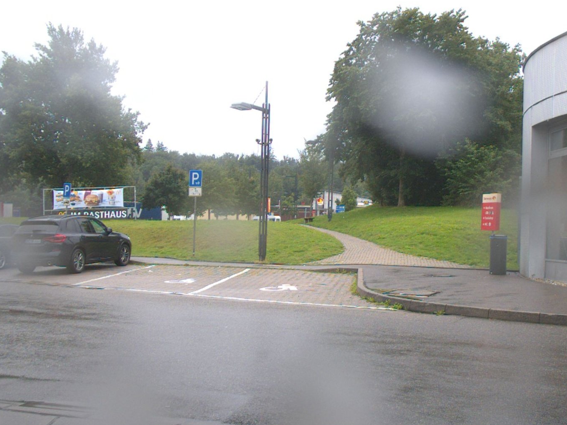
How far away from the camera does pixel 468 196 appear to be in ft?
131

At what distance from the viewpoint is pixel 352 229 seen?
36.7 m

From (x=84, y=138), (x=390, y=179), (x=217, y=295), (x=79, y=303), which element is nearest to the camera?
(x=79, y=303)

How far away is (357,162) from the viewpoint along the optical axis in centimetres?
4875

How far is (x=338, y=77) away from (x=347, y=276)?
27.6 metres

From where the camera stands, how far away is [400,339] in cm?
868

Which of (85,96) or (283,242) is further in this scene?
(85,96)

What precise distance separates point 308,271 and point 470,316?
30.1 ft

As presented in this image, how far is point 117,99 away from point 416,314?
49437 mm

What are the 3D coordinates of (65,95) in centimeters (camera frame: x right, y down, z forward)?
(-1591, -818, 5074)

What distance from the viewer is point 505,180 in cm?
3817

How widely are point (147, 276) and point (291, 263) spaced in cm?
491

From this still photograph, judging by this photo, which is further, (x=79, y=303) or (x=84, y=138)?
(x=84, y=138)

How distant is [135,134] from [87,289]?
41.0 metres

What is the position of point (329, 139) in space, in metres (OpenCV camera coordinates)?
(2.97, -4.51, 43.91)

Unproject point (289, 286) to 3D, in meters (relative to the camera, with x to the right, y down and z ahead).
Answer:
(0.14, 1.67, 16.18)

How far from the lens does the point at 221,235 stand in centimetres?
2873

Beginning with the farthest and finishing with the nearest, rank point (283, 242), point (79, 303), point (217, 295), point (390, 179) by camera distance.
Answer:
1. point (390, 179)
2. point (283, 242)
3. point (217, 295)
4. point (79, 303)

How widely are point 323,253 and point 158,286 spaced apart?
865 centimetres

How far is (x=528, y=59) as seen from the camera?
17209 millimetres

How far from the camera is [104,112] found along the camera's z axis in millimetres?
51892

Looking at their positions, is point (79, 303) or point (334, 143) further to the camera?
point (334, 143)

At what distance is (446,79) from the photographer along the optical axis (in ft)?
134
